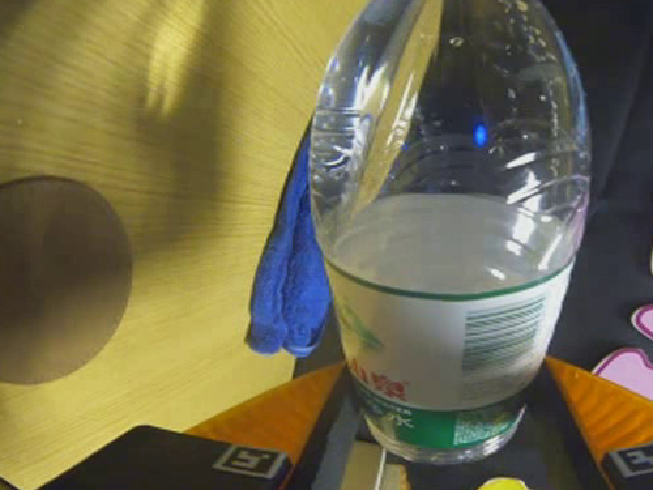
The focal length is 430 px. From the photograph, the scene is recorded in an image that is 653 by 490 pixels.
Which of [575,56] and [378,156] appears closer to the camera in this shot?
[378,156]

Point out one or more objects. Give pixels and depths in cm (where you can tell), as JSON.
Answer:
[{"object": "table", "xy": [35, 59]}, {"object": "bottle", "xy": [451, 191], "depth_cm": 8.1}]

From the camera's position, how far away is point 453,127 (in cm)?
7.6

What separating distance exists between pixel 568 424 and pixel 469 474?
1.742ft

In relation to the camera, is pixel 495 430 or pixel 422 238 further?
pixel 495 430

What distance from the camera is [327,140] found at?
0.093 m

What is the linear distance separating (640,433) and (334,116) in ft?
0.375

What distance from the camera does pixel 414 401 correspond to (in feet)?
0.370

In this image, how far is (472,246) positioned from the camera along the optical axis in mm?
83

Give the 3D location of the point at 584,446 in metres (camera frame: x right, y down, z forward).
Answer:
(0.059, 0.057, 0.080)

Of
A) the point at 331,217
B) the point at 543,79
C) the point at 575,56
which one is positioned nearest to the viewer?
the point at 543,79

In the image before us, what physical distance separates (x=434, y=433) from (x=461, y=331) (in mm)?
51

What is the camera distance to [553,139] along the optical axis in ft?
0.244

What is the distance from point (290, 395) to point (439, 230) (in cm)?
7.8

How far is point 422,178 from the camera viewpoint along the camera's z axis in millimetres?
82

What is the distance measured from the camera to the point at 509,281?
0.085 metres

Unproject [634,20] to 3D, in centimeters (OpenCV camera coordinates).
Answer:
(43.7, -39.9, 44.3)

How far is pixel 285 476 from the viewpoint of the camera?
0.082m
